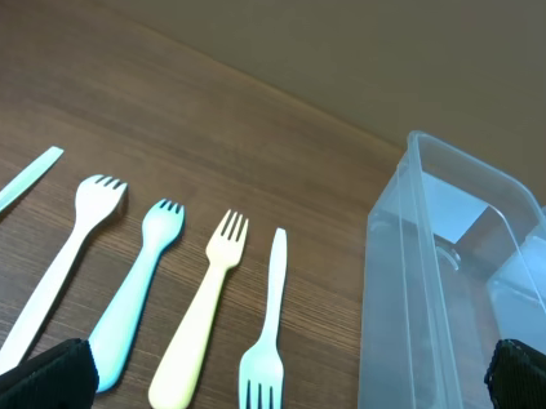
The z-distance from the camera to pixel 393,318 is twenty-six centimetres.
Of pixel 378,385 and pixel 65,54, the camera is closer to pixel 378,385.
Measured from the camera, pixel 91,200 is twenty-nine centimetres away.
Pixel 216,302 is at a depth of twenty-seven centimetres.
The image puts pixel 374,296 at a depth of thirty-one centimetres.
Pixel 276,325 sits twenty-eight centimetres from the camera.
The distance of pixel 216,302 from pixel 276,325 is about four centimetres.
